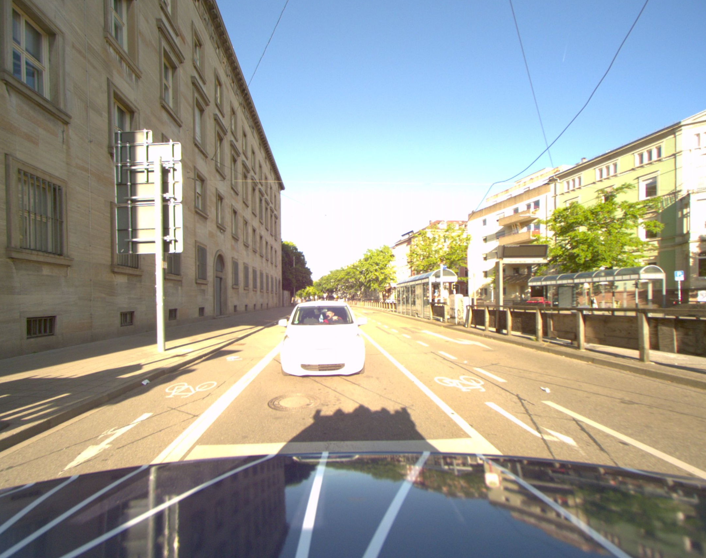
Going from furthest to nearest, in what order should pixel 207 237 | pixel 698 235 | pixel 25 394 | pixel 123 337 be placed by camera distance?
pixel 698 235 → pixel 207 237 → pixel 123 337 → pixel 25 394

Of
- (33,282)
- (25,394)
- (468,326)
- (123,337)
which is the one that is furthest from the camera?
(468,326)

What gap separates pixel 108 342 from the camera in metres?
9.23

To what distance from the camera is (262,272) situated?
33.6m

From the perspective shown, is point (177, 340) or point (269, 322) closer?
point (177, 340)

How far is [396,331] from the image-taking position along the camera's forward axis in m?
14.1

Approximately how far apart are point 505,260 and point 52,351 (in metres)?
14.4

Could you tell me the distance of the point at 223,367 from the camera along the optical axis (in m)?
7.12

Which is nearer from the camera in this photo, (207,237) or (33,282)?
(33,282)

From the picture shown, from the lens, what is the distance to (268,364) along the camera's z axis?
745 cm

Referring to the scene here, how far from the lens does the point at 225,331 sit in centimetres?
1363

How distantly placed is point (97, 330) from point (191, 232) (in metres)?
8.27

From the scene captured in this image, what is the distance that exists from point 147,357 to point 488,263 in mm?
50122

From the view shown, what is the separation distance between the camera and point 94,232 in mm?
8978

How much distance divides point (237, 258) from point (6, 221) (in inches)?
713

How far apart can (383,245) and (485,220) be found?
29220 mm

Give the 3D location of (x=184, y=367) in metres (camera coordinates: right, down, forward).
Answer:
(-4.10, 2.14, 6.75)

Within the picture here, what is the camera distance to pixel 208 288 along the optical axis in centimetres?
1797

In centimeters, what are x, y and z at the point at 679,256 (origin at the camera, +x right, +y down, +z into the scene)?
(2800, -183, 2895)

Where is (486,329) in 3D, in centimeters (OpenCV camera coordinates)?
(501, 197, 1186)

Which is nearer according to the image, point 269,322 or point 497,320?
point 497,320

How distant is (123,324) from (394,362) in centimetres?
989

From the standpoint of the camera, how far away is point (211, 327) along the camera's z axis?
1505 centimetres
